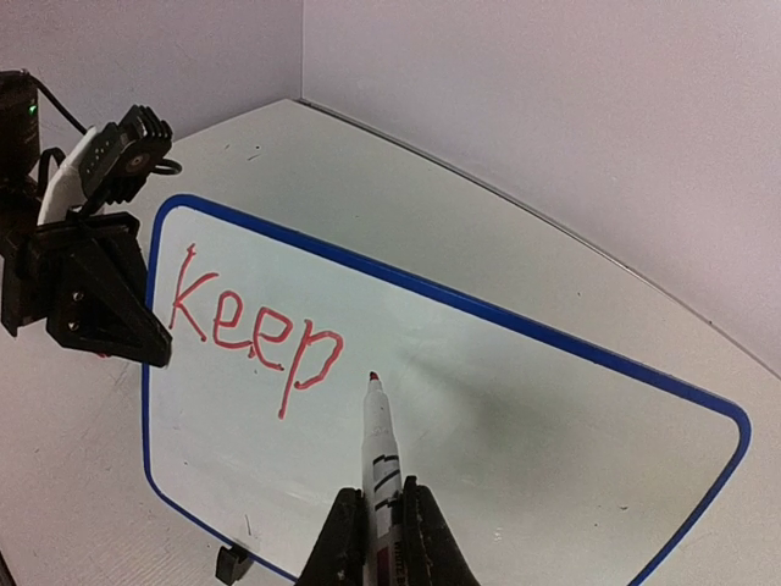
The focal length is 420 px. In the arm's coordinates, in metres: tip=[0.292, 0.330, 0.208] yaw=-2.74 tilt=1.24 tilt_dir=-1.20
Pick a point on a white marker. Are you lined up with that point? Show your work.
White marker: pixel (383, 570)
Going straight down, the gripper lands at: (391, 505)
Offset right in the image ≈ -0.004 m
Offset up in the image ≈ -0.019 m
Image right, in the arm's axes = (cos(yaw), sin(yaw)) = (cos(-2.74), sin(-2.74)) = (-0.920, -0.391)
Image up, in the arm's axes = (-sin(yaw), cos(yaw)) = (0.391, -0.920)
Move = offset right · image right + offset up · image up = -0.004 · (-0.920, -0.391) + (-0.019) · (0.391, -0.920) = (-0.004, 0.019) m
Goal = tip + move = (0.292, 0.330) + (-0.004, 0.019) = (0.288, 0.349) m
Distance to move = √((-0.004)² + 0.019²) = 0.019 m
Lined up (within 0.02 m)? 0.019 < 0.02, so yes
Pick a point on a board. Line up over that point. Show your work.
Board: pixel (563, 454)
Going straight down, the gripper lands at: (391, 505)
Offset right in the image ≈ 0.076 m
Offset up in the image ≈ 0.031 m
Image right, in the arm's axes = (cos(yaw), sin(yaw)) = (cos(-2.74), sin(-2.74)) = (-0.920, -0.391)
Image up, in the arm's axes = (-sin(yaw), cos(yaw)) = (0.391, -0.920)
Move = offset right · image right + offset up · image up = 0.076 · (-0.920, -0.391) + 0.031 · (0.391, -0.920) = (-0.058, -0.058) m
Goal = tip + move = (0.292, 0.330) + (-0.058, -0.058) = (0.234, 0.272) m
Distance to move = √((-0.058)² + (-0.058)²) = 0.082 m
Lined up already (within 0.02 m)? 0.082 ≥ 0.02, so no
